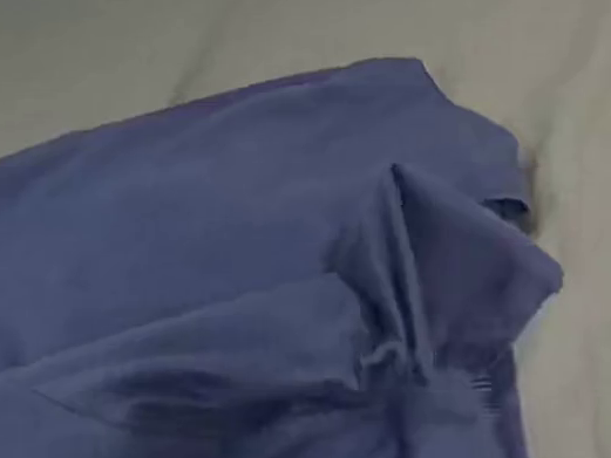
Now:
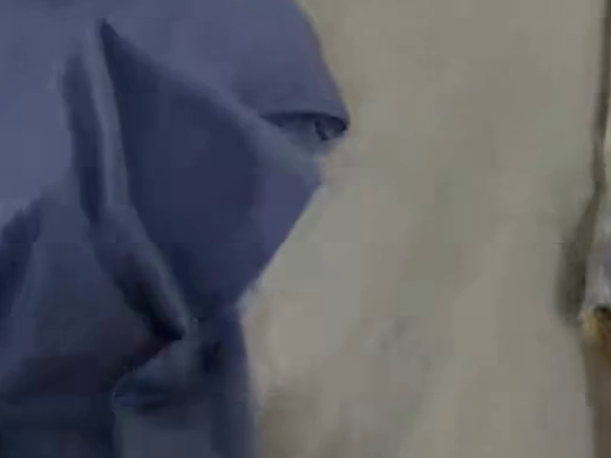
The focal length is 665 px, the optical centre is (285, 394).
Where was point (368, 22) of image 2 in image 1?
out of view
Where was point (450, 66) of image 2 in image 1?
out of view
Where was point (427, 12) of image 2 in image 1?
out of view
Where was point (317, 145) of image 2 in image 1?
moved
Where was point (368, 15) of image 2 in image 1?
out of view
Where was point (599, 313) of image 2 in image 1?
out of view
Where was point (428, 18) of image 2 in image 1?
out of view
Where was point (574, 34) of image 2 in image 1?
out of view
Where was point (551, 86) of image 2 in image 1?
out of view
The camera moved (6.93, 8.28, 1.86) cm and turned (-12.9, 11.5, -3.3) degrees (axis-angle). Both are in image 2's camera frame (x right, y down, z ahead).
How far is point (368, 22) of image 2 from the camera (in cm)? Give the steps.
Match in image 1: out of view, so can't triangulate
Estimated depth ≈ 21.5 cm
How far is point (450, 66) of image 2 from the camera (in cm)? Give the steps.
Match in image 1: out of view, so can't triangulate
Estimated depth ≈ 20.7 cm
